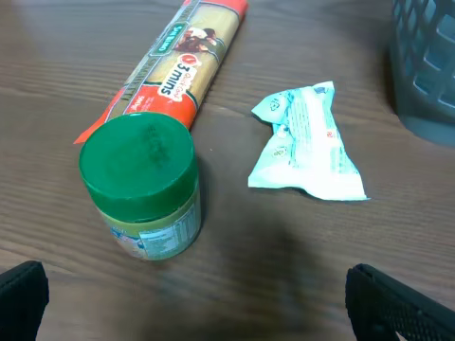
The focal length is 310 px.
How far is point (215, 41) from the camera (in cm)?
34.8
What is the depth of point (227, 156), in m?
0.275
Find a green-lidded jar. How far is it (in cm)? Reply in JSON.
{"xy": [137, 155], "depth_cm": 17.1}
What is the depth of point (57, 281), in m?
0.212
